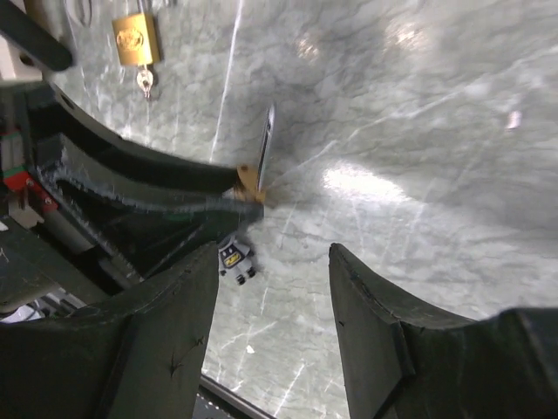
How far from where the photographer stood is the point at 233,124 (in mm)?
229

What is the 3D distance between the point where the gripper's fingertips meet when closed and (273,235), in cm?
9.3

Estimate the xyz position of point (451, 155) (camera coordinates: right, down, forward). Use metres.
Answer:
(0.078, -0.024, 0.160)

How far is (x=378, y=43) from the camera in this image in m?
0.161

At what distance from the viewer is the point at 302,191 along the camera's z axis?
0.706 ft

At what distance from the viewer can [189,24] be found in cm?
22.2

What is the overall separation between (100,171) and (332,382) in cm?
22.1

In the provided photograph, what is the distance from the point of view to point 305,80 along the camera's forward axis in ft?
0.619

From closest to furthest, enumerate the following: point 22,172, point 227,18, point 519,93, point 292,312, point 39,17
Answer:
point 22,172 → point 519,93 → point 227,18 → point 292,312 → point 39,17

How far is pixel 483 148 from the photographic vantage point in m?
0.151

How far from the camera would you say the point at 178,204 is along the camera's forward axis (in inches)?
6.51

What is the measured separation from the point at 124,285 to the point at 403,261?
0.147 m

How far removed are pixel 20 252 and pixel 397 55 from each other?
176 millimetres

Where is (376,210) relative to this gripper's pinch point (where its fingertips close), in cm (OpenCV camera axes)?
(5.6, -1.7, 4.2)

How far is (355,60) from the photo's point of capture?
6.69 inches

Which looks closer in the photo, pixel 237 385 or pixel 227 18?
pixel 227 18

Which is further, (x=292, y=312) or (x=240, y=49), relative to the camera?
(x=292, y=312)

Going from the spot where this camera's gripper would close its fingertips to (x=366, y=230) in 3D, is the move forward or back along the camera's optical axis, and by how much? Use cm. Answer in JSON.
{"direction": "forward", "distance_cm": 4.9}

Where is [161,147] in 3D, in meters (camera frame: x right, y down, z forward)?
(-0.102, -0.050, 0.282)

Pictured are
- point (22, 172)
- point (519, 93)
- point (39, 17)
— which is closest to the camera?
point (22, 172)

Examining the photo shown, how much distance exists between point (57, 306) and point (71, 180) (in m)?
0.583

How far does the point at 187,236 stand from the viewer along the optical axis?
0.610 ft

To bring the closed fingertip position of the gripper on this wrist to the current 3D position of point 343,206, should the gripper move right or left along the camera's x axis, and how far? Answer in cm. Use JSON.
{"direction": "right", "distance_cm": 4.0}

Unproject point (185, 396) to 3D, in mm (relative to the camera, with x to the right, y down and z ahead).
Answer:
(-30, 56, 101)

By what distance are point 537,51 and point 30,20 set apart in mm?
357

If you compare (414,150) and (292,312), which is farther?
(292,312)

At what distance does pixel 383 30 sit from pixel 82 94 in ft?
0.958
